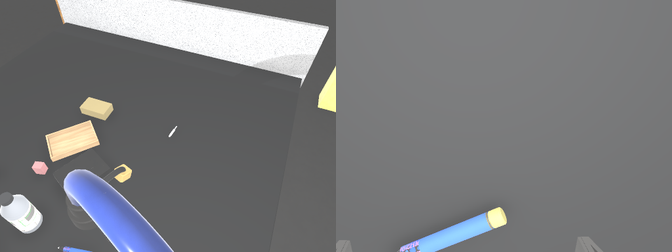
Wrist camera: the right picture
> Distance the end effector must still advance to draw level with the marker? Reply in plain English.
2.7 inches.
